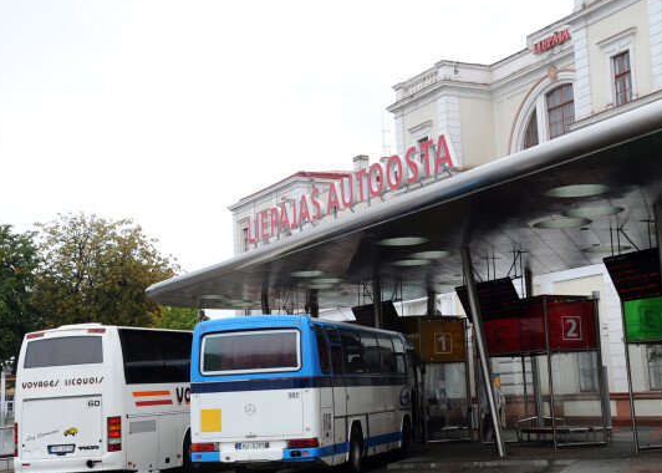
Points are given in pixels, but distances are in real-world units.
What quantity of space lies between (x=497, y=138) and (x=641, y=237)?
21.0 meters

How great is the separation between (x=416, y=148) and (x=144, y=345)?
2003 centimetres

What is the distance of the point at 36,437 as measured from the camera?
16.6 metres

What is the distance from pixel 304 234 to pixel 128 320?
26.8 meters

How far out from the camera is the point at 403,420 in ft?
67.1

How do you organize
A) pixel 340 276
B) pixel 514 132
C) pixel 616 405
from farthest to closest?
pixel 514 132 > pixel 616 405 > pixel 340 276

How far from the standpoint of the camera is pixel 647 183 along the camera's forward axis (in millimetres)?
14705

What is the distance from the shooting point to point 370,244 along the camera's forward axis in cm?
1940

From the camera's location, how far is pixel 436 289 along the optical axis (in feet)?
96.0

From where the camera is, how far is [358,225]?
55.8 feet

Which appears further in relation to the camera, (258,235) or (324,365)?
(258,235)

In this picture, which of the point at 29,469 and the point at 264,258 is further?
the point at 264,258

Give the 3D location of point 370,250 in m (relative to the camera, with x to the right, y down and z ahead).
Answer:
(0.88, 0.32, 20.29)

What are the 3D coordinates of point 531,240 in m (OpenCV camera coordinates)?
(4.47, 0.10, 20.11)

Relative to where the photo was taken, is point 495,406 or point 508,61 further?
point 508,61

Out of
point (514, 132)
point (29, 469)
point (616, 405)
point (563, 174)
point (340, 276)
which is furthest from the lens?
point (514, 132)

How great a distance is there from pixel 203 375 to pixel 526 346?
8806mm

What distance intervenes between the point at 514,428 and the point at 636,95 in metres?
12.0

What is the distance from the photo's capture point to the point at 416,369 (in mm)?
22742

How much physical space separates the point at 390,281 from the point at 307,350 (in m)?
11.0

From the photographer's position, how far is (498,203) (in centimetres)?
1561

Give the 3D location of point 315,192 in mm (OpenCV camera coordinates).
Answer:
(-733, -2086, 42722)

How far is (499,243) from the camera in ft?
65.6
